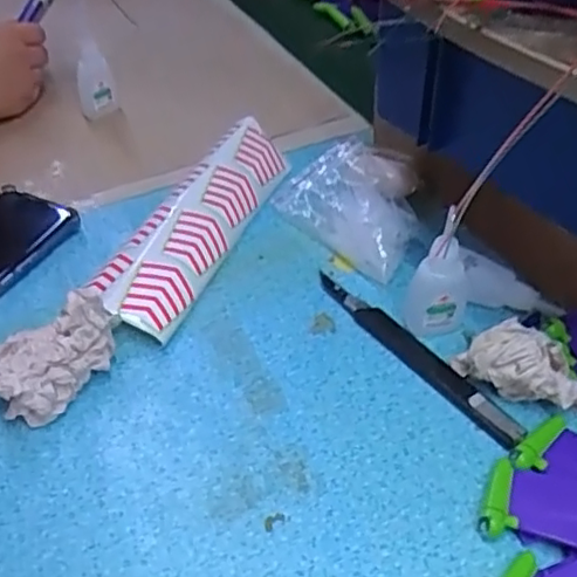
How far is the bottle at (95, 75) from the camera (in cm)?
63.6
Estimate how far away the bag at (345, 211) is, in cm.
51.4
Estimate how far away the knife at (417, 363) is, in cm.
43.3
